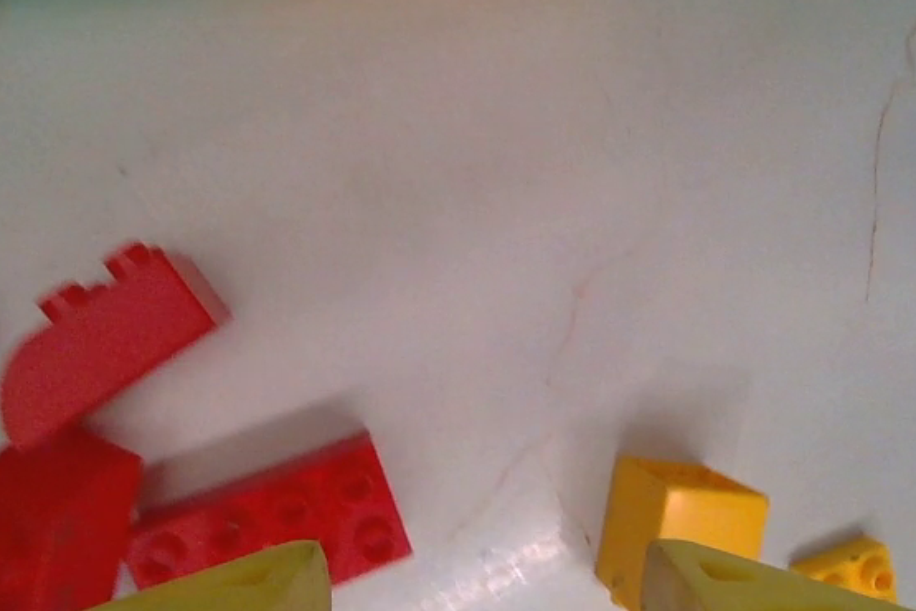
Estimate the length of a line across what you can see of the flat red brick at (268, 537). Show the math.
Real span: about 6.3 cm
Edges: (135, 585), (392, 493)
Span in the image = sqrt((392 - 135)^2 + (585 - 493)^2) = 273 px
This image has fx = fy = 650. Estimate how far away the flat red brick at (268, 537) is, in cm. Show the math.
Distance from the camera = focal length * real span / span in the image = 650 * 6.3 / 273 = 15.0 cm
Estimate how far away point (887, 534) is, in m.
0.224
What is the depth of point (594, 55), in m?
0.187
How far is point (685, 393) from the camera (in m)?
0.202
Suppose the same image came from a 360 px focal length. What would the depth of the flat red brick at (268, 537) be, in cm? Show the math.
Distance from the camera = focal length * real span / span in the image = 360 * 6.3 / 273 = 8.3 cm
